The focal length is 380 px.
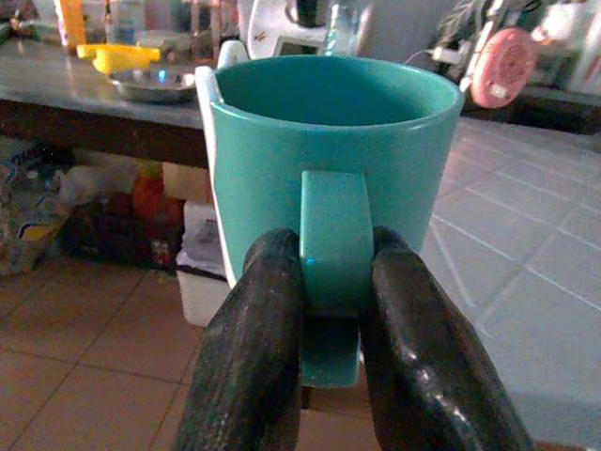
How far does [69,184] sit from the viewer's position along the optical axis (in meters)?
1.21

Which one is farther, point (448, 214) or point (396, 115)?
point (448, 214)

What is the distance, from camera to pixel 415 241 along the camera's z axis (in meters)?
0.13

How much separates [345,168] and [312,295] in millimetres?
34

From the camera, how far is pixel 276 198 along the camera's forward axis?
0.331 ft

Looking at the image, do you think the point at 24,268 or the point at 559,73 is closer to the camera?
the point at 559,73

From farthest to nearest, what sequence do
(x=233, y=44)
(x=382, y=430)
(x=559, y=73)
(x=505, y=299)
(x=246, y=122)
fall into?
(x=559, y=73) > (x=505, y=299) > (x=233, y=44) > (x=246, y=122) > (x=382, y=430)

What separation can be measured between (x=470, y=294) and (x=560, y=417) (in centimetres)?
8.9

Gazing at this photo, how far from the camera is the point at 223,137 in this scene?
10.3 centimetres

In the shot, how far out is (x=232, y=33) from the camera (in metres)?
1.09

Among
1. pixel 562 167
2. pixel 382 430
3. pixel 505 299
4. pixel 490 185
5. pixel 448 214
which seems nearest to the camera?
pixel 382 430

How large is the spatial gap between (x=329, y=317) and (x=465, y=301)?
0.22m

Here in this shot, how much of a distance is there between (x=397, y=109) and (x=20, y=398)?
3.681 ft

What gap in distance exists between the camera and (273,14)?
944 millimetres

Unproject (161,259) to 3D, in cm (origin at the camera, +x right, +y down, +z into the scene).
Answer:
(-48.1, 13.6, 133.0)

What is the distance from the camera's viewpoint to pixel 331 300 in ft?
0.24

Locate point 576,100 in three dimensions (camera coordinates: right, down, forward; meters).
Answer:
(0.598, -0.259, 0.805)

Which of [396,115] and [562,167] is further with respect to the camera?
[562,167]

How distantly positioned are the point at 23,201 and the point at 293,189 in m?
1.36

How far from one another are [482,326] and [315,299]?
0.21 m

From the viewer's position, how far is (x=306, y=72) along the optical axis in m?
0.17

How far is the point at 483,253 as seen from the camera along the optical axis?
0.32m

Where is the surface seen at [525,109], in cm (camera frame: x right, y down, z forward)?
(53.5, -26.2, 88.1)
